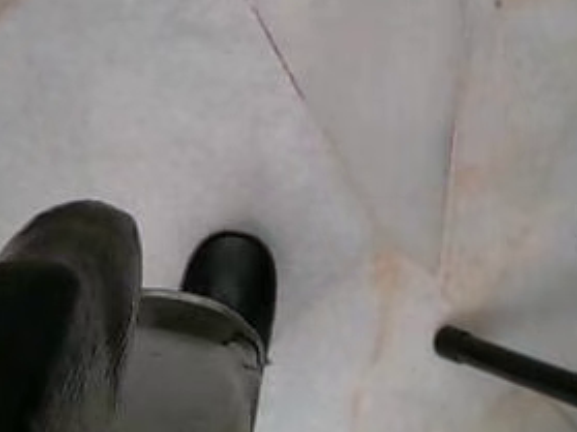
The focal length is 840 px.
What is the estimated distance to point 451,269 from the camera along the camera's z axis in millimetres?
627

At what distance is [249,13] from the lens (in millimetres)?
599

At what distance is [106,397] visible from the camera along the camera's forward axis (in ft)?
0.28

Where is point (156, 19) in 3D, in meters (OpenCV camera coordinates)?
(-0.097, -0.144, 0.596)

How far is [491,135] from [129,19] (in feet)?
0.91

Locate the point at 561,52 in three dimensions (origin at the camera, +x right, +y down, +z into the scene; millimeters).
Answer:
(199, -120, 611)

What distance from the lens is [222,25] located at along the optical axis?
59.9cm

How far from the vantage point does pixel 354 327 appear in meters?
0.63

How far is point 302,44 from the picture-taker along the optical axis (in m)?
0.60

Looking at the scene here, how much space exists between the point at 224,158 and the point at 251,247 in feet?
0.22

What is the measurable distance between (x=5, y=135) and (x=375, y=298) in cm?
29.8

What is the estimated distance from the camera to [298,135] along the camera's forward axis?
2.003ft

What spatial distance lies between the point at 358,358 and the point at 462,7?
269 millimetres

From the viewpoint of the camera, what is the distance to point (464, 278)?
0.63m

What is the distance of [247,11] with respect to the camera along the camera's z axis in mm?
598

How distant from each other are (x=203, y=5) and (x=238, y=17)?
2.7cm

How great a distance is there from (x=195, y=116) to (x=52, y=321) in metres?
0.55

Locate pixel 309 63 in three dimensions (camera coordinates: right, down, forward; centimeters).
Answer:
(1.5, -11.2, 60.5)
